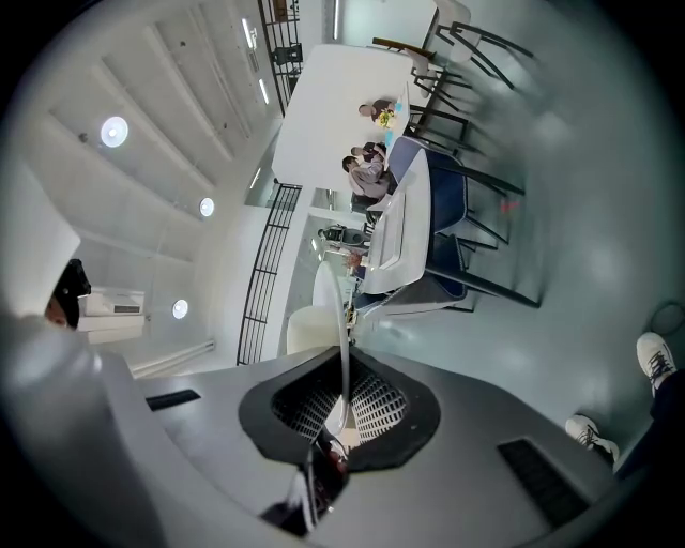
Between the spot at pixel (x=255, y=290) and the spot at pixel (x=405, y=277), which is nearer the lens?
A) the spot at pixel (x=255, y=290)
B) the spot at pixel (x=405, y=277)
B
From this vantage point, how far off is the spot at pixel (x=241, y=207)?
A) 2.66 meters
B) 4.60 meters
B
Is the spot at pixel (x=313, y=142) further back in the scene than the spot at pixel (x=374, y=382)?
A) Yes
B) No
A
